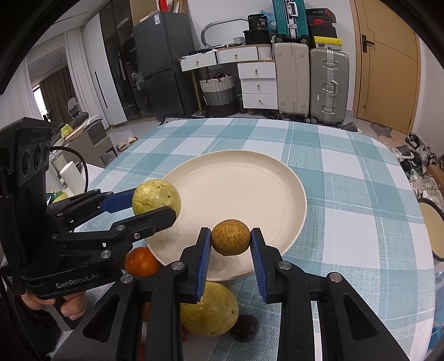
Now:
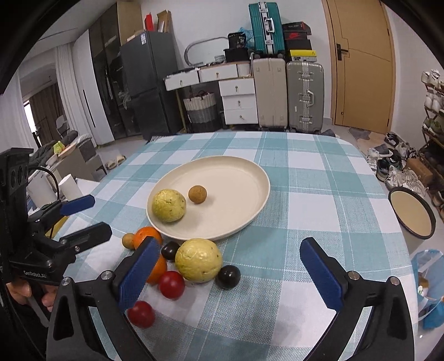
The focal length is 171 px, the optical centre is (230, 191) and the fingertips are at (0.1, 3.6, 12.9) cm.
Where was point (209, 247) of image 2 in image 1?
[221, 303]
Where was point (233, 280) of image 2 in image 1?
[250, 334]
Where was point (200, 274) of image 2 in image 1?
[208, 333]
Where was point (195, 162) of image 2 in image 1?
[208, 157]
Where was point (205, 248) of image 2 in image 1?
[215, 305]
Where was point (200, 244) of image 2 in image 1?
[209, 300]
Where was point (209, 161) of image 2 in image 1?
[226, 156]
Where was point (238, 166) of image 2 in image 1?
[261, 166]
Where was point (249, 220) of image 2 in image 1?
[283, 249]
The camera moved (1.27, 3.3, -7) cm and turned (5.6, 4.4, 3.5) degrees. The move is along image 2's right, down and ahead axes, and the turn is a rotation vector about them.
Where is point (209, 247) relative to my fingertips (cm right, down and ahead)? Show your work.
In image 1: (221, 303)
Lens distortion: too large to triangulate
Depth ≈ 16.2 cm
Right of the camera ≈ -2.0 cm
Down from the camera ≈ 5.5 cm
From the fingertips = (right, down, depth) - fingertips = (-2.0, 5.5, 16.2) - (0.1, 3.6, 12.9) = (-2.1, 1.9, 3.3) cm
Is that point where the fingertips would close? no
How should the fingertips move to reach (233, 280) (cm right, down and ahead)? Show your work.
In image 1: (250, 334)
Lens distortion: too large to triangulate
Depth ≈ 15.9 cm
Right of the camera ≈ 0.3 cm
Down from the camera ≈ 9.1 cm
From the fingertips = (right, down, depth) - fingertips = (0.3, 9.1, 15.9) - (0.1, 3.6, 12.9) = (0.2, 5.5, 3.0) cm
Is that point where the fingertips would close? no
